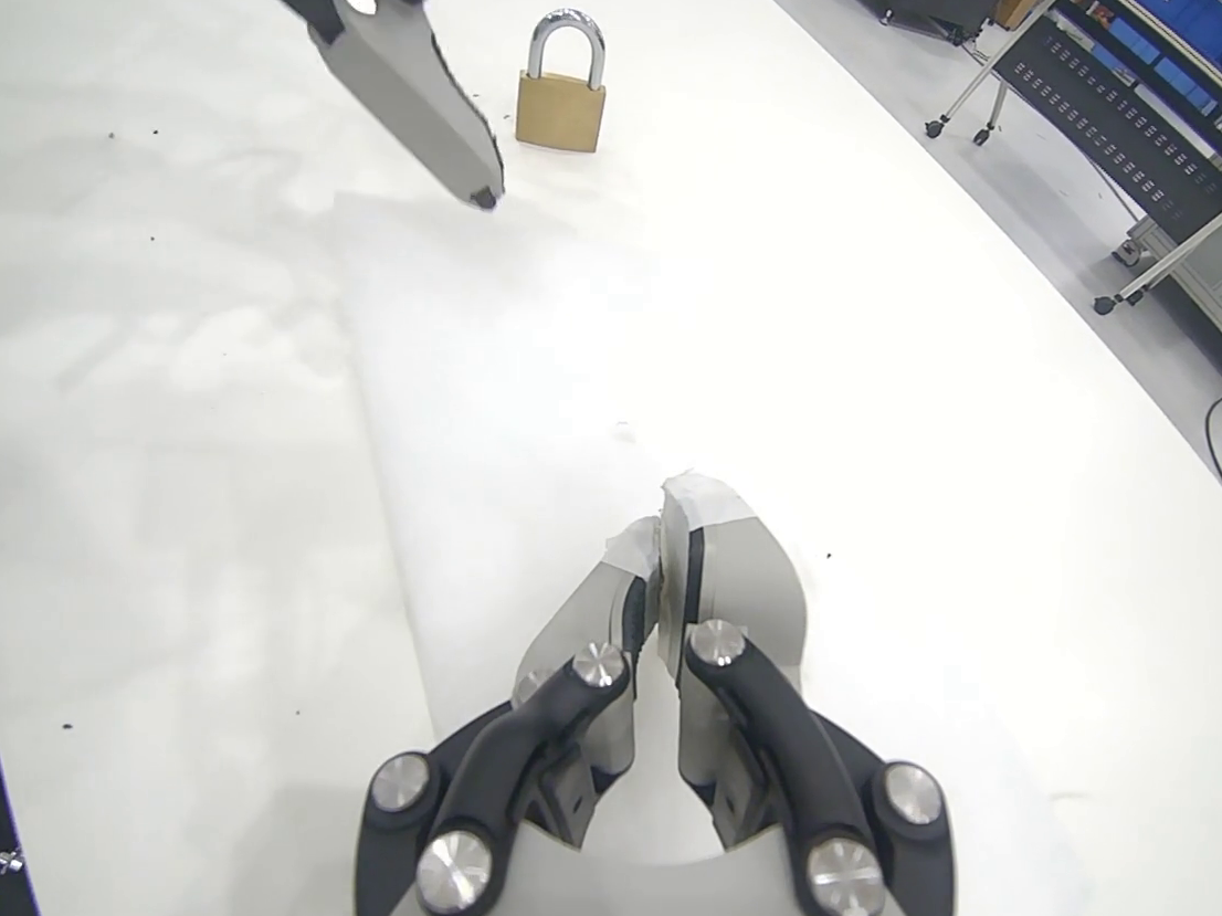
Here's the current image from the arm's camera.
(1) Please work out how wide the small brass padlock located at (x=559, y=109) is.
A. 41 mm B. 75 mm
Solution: A.
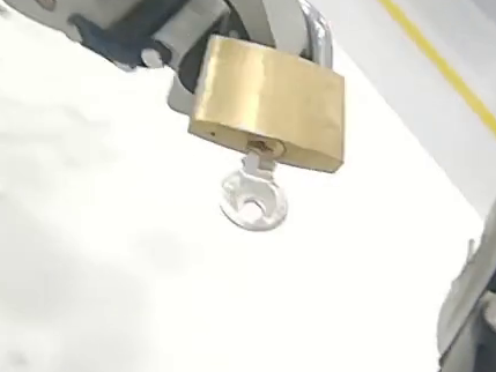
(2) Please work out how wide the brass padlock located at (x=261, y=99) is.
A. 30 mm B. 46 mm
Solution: A.
